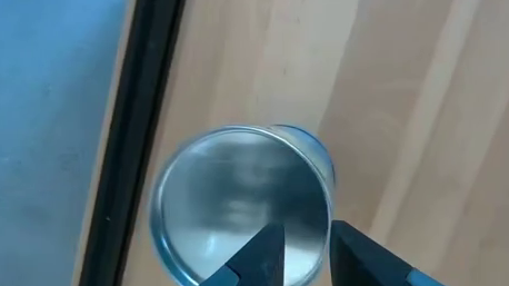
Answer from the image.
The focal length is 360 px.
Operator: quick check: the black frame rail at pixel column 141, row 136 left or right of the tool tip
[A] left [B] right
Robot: A
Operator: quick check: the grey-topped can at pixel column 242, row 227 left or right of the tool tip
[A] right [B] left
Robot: B
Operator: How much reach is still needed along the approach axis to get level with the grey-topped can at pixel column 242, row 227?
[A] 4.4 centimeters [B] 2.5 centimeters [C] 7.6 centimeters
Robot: B
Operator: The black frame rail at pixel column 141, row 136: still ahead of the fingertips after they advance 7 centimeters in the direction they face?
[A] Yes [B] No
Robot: A
